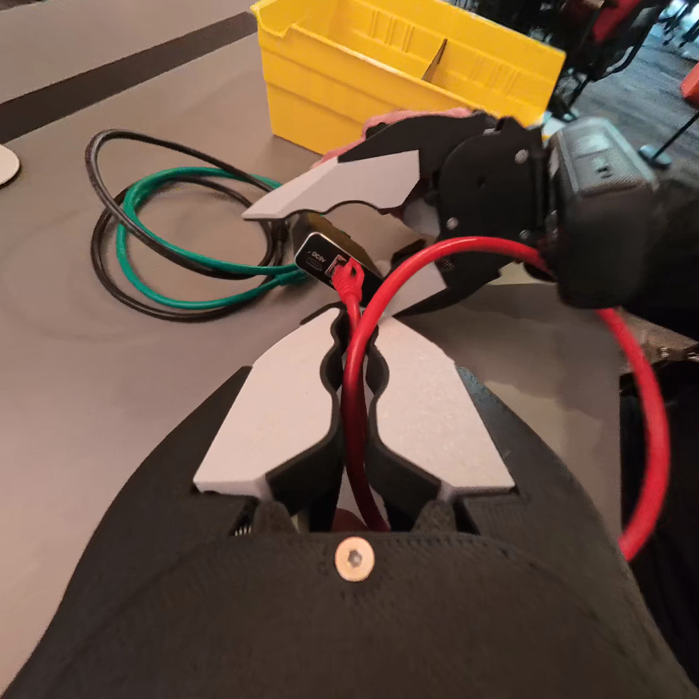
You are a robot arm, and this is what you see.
The switch @ [320, 256] vs the table @ [102, 370]: is the first one farther from the camera? Yes or no?
Answer: no
How much distance separates the camera from the spot at pixel [348, 428]?
Answer: It's 10.9 cm away.
Is the spot at pixel [522, 151] nearer than 7.1 cm to the camera or not? Yes or no?
Answer: no
The spot at pixel [7, 424] and the spot at pixel [18, 255]: which is further from the camera?
Answer: That's the spot at pixel [18, 255].
how far away is the spot at pixel [567, 354] from the camera in this shot
Answer: The spot at pixel [567, 354] sits about 28.4 cm away.
The spot at pixel [354, 302] — depth?
Answer: It's 12.8 cm away.
Say the depth of the spot at pixel [579, 142].
Answer: Around 12.8 cm.
